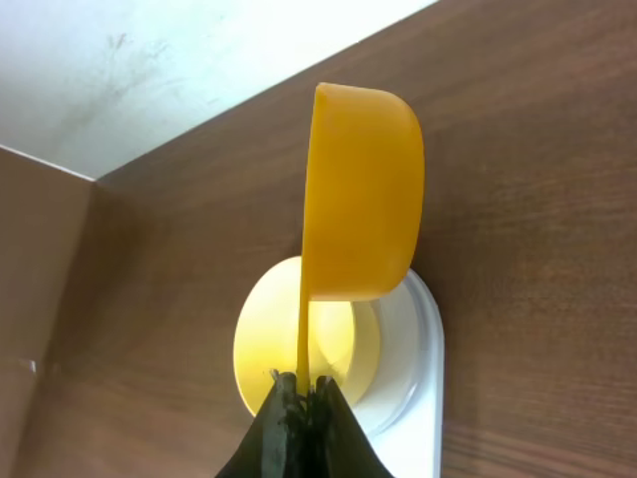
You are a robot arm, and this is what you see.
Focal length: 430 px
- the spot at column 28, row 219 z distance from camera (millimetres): 889
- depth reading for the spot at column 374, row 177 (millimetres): 103
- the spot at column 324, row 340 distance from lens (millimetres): 333
